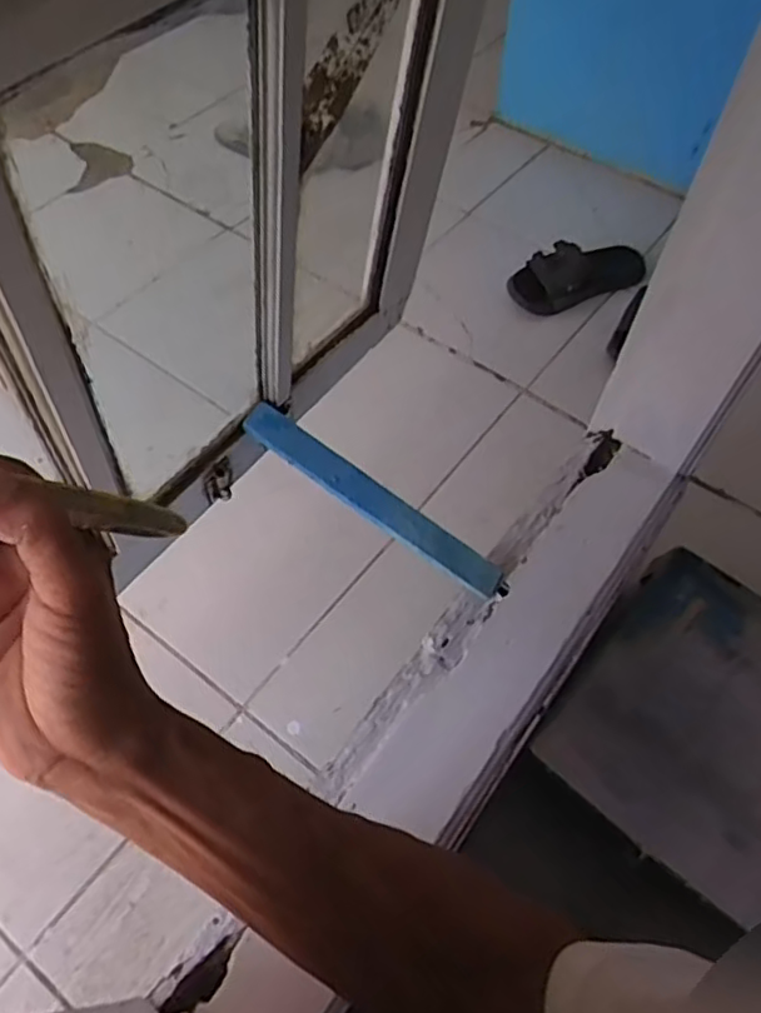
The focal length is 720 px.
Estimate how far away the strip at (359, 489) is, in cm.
63.8
